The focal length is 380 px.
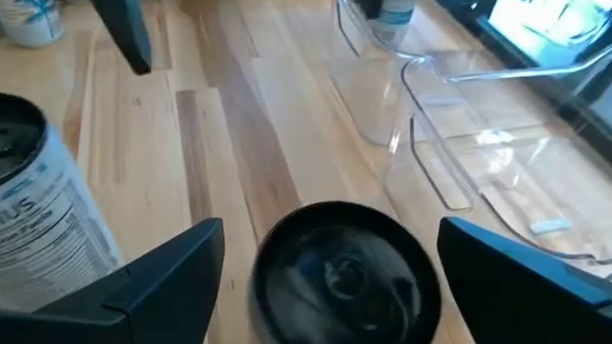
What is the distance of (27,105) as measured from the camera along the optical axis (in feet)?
0.457

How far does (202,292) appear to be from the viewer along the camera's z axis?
0.289 ft

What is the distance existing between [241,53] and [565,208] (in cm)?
37.1

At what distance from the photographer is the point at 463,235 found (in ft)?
0.305

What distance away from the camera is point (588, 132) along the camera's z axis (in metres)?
0.410

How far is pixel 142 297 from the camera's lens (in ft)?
0.205

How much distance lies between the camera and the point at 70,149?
330 millimetres

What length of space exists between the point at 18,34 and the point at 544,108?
59.2 centimetres

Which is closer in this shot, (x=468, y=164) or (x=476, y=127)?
(x=468, y=164)

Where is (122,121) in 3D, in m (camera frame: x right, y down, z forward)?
(-0.175, -0.048, 0.360)

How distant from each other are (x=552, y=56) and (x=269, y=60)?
0.352 m

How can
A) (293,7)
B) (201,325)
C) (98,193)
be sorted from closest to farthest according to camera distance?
(201,325)
(98,193)
(293,7)

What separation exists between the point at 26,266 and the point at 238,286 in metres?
0.144

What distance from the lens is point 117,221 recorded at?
0.289 metres

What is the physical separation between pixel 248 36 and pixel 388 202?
0.288 metres

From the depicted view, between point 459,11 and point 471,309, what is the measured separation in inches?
22.75

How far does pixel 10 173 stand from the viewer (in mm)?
122

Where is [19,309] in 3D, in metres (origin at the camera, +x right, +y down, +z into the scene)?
(-0.125, 0.060, 0.165)

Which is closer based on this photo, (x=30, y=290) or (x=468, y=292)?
(x=468, y=292)

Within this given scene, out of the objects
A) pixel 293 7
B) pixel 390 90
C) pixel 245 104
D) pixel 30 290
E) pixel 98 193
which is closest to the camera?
pixel 30 290

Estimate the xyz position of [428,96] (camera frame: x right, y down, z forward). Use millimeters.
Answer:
(138, -86, 434)

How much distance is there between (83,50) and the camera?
0.427 meters

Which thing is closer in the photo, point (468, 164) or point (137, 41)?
point (137, 41)
